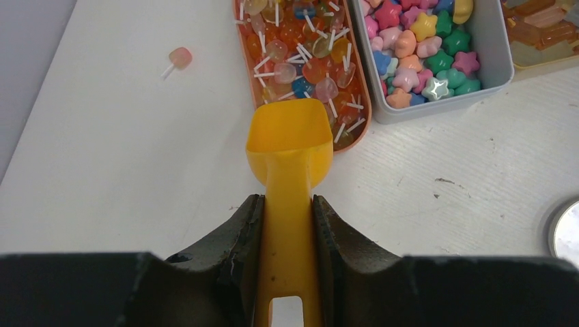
Prompt: Which is nearer to us in this shot, point 283,189 or point 178,221?
Response: Point 283,189.

Prompt: I'm trying to tell which is farther from the camera, point 403,195 or point 124,209.
Response: Point 124,209.

Prompt: Please tell me the depth of point 405,208 as seen from the camera. Answer in millimeters.
Response: Approximately 289 mm.

Prompt: How far does point 201,35 lie from the point of view of this shot, in millimeters?
Response: Approximately 328 mm.

